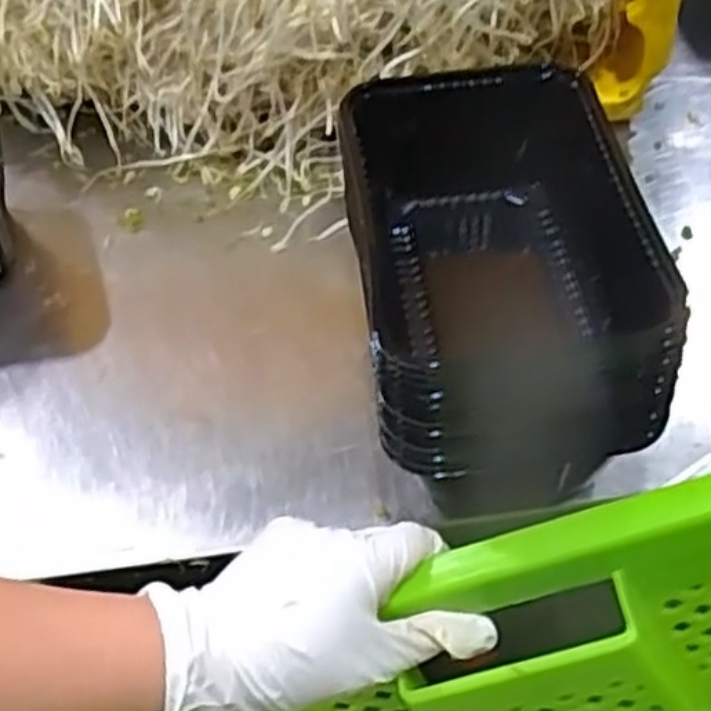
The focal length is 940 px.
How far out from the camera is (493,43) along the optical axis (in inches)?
21.51

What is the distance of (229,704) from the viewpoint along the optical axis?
0.358 m

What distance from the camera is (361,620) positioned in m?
0.365

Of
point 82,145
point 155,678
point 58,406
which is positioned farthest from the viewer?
point 82,145

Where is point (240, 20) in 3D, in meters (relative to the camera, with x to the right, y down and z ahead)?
(-0.067, -0.196, 0.550)

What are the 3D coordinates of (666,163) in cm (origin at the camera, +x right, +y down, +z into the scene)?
(19.3, -11.9, 58.5)

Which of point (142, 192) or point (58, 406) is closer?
point (58, 406)

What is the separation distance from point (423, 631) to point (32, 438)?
239mm

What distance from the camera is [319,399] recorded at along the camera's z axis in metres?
0.489

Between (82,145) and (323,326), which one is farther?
(82,145)

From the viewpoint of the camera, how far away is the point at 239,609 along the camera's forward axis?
367 mm

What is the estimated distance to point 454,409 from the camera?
13.85 inches

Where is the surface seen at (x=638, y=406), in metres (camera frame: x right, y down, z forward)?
(0.109, 0.020, 0.364)

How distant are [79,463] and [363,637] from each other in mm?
195

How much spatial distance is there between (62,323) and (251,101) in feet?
0.626

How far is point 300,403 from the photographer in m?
0.490

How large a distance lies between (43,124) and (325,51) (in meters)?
0.229

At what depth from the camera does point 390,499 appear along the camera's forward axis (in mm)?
448

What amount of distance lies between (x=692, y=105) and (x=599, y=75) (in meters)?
0.065

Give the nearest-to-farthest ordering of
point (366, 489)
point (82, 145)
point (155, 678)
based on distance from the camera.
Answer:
point (155, 678) < point (366, 489) < point (82, 145)

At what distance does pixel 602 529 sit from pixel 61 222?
0.394 metres

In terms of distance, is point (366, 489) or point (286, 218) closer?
point (366, 489)

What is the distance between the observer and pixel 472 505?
43.4 cm
